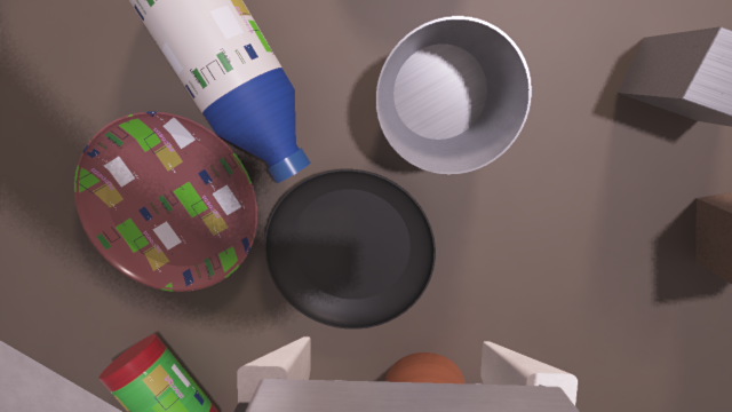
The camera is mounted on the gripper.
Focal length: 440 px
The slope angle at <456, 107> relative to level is 0°.
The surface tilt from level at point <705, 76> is 0°.
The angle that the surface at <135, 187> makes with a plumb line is 90°.
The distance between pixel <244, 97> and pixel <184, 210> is 5 in.
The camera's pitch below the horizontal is 73°.
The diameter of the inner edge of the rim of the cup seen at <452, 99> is 3 in.
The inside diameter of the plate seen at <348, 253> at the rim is 5 in.
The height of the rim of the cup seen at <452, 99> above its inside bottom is 3 in.
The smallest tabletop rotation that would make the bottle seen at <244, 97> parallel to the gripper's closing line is 59°.
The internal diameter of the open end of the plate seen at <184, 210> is 6 in.
